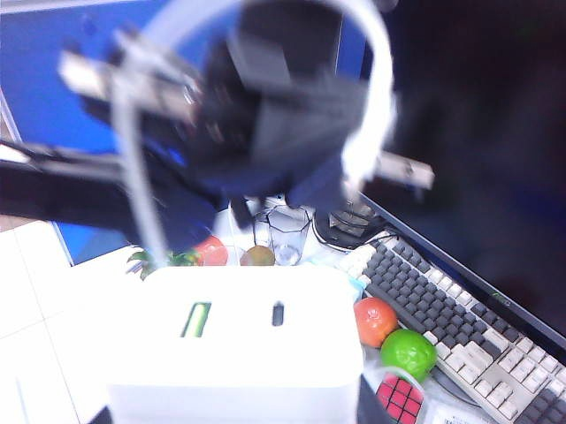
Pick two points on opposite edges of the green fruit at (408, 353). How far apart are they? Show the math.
True size ~ 5.6 cm
Opposite edges: (402, 367), (418, 334)
Size in the image = sqrt((418 - 402)**2 + (367 - 334)**2) = 37 px
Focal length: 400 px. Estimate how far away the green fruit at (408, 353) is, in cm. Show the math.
Distance = focal length * true size / size in the image = 400 * 5.6 / 37 = 60.5 cm
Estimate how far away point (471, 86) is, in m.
0.447
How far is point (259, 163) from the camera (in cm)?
15.0
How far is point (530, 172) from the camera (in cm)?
43.2
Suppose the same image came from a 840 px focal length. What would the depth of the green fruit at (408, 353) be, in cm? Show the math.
Distance = focal length * true size / size in the image = 840 * 5.6 / 37 = 127.1 cm
